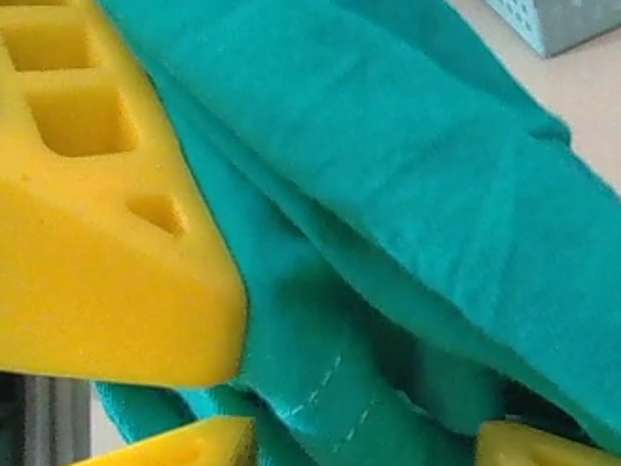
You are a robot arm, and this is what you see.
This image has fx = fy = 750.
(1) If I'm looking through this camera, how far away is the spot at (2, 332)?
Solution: approximately 8.7 cm
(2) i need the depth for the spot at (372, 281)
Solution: approximately 7.9 cm
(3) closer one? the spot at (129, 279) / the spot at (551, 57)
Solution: the spot at (129, 279)
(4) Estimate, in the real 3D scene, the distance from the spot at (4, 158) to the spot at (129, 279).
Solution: approximately 1.8 cm
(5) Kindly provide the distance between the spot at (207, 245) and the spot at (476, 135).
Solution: approximately 3.1 cm
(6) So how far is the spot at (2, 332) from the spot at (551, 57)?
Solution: approximately 49.4 cm
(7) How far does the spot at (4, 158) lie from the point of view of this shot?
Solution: approximately 7.7 cm
